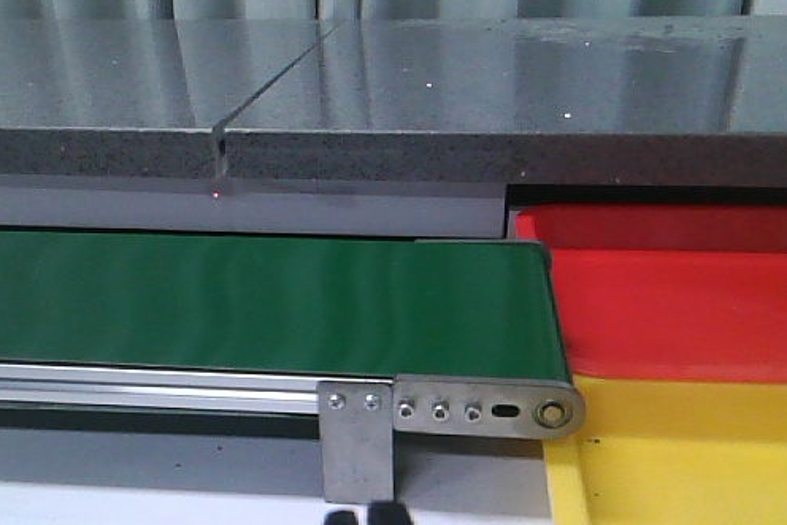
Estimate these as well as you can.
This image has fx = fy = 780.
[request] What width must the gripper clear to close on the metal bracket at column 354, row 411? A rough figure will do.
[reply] 3 cm
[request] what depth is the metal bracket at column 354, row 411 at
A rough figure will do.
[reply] 34 cm
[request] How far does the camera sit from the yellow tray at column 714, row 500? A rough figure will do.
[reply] 36 cm
